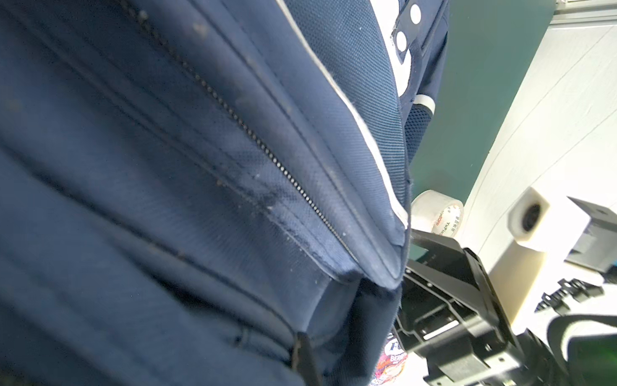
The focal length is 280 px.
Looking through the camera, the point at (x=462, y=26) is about 43 cm away.
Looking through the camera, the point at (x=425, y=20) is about 20 cm away.
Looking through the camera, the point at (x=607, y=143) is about 52 cm away.
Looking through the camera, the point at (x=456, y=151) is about 53 cm away.
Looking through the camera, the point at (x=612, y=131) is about 51 cm away.
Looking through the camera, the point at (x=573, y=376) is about 22 cm away.
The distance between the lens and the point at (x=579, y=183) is 53 cm.
